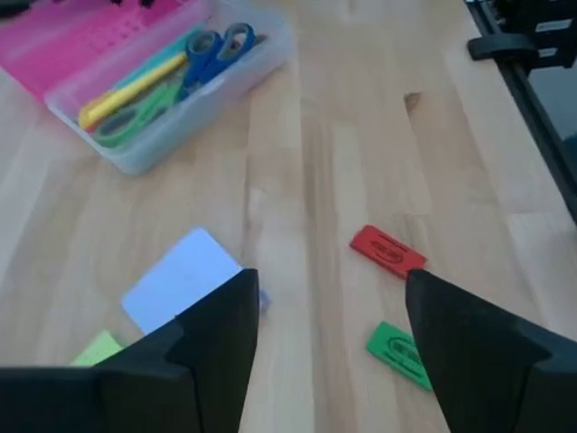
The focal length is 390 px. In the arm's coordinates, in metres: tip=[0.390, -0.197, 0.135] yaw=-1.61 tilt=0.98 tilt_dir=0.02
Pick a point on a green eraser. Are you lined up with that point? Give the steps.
Green eraser: at (390, 347)
Going straight down, the gripper lands at: (338, 395)
Gap right in the image ≈ 0.031 m
Gap up in the image ≈ 0.024 m
Image right, in the arm's axes = (cos(yaw), sin(yaw)) = (cos(-1.61), sin(-1.61)) = (-0.039, -0.999)
Image up, in the arm's axes = (-sin(yaw), cos(yaw)) = (0.999, -0.039)
Move = gap right × image right + gap up × image up = 0.031 × (-0.039, -0.999) + 0.024 × (0.999, -0.039) = (0.023, -0.032) m
New position = tip + move = (0.390, -0.197) + (0.023, -0.032) = (0.413, -0.229) m
Distance to move = √(0.023² + (-0.032)²) = 0.039 m
Lined up (within 0.02 m)? 0.039 ≥ 0.02, so no
